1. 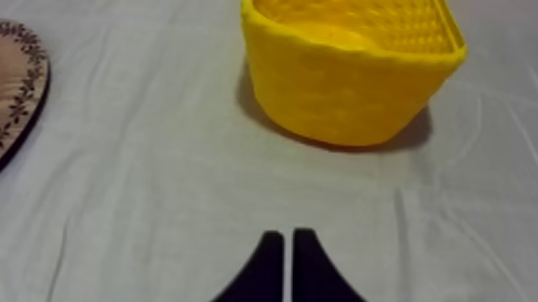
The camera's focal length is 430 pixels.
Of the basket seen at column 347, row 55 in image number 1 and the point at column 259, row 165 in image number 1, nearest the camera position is the basket seen at column 347, row 55 in image number 1.
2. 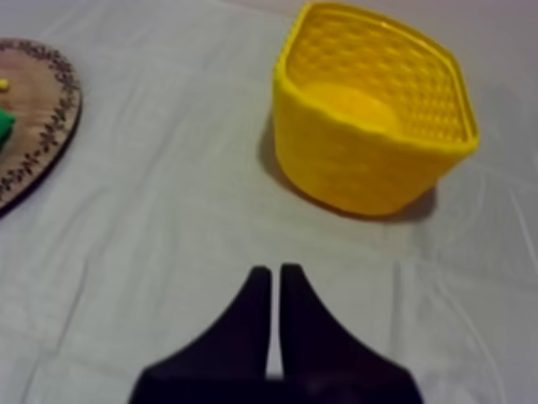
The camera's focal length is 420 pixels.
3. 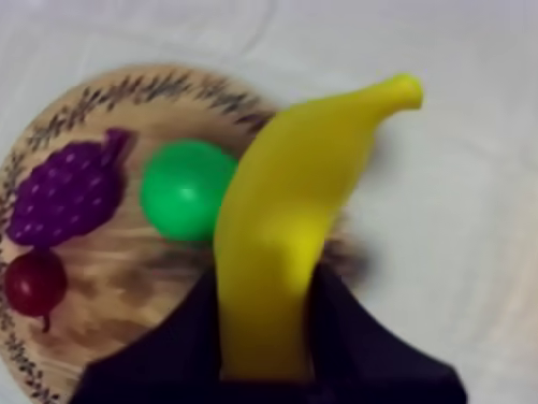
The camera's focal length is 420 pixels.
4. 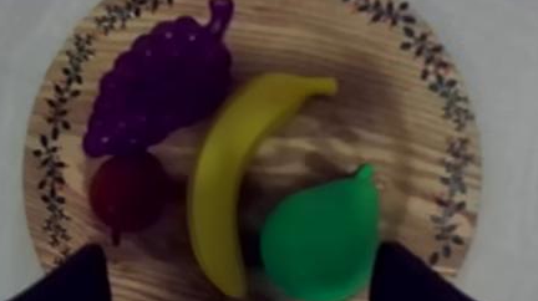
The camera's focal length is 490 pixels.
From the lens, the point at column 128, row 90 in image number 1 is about 0.382 m away.
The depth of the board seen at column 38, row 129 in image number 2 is 0.351 m.
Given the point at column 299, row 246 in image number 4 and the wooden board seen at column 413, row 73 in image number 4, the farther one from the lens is the wooden board seen at column 413, row 73 in image number 4.
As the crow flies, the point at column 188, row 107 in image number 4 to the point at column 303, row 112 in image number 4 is 0.075 m.
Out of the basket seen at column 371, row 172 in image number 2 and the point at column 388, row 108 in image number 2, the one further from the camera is the point at column 388, row 108 in image number 2.
